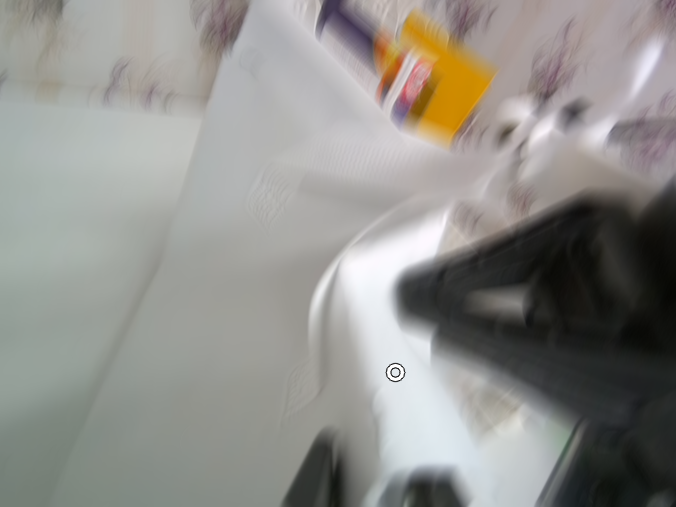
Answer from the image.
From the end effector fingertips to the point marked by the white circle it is 2.2 cm.
